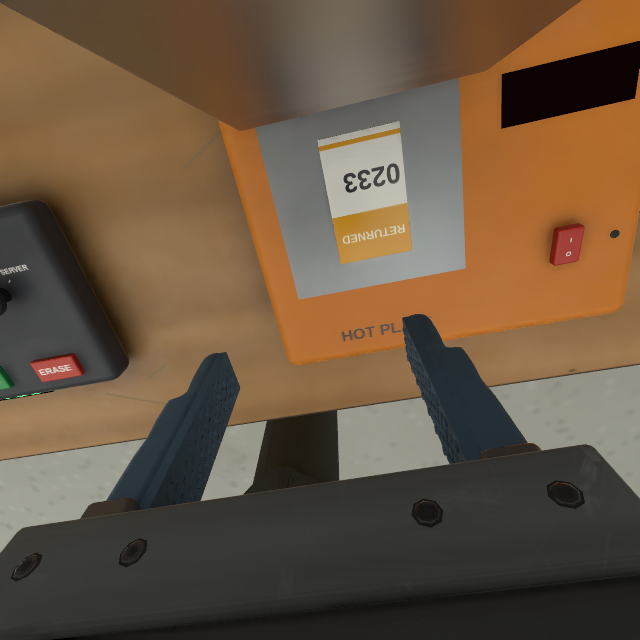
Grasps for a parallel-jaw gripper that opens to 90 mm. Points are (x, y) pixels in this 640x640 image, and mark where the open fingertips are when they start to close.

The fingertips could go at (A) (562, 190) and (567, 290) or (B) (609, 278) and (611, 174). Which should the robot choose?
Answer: A

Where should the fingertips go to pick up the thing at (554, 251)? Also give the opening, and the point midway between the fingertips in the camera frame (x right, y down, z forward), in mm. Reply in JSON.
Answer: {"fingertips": [[534, 249], [593, 238]], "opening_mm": 41, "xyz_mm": [177, -55, 259]}

